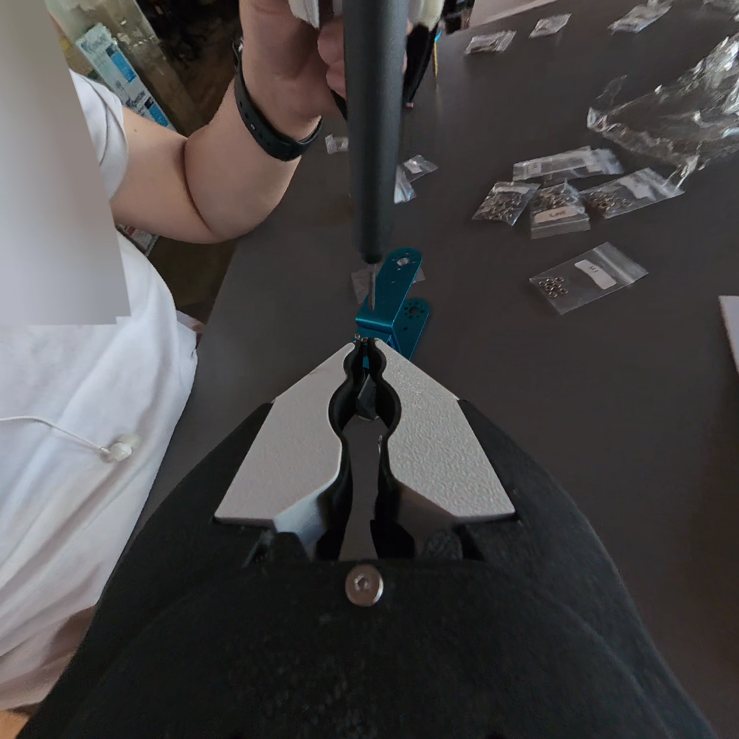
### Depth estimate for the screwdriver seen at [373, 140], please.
94 mm

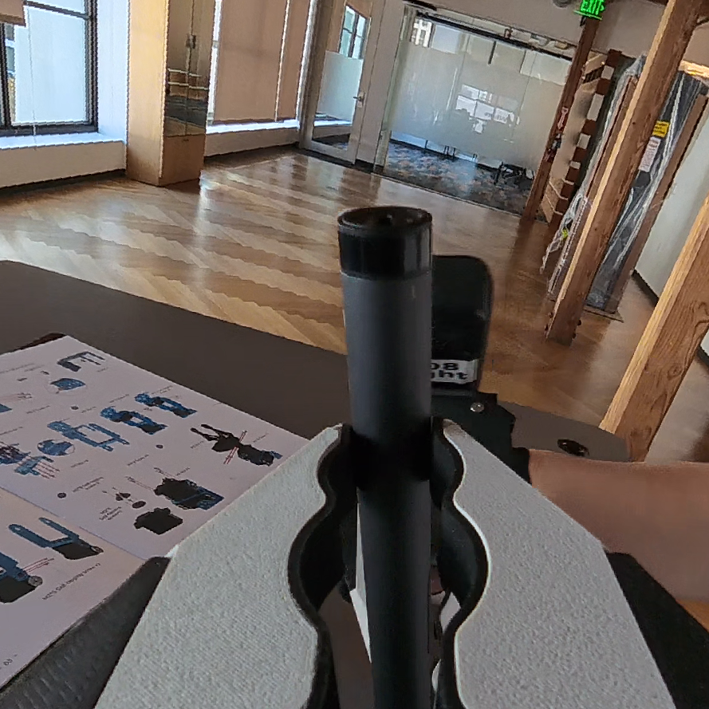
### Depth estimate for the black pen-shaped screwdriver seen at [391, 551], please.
140 mm

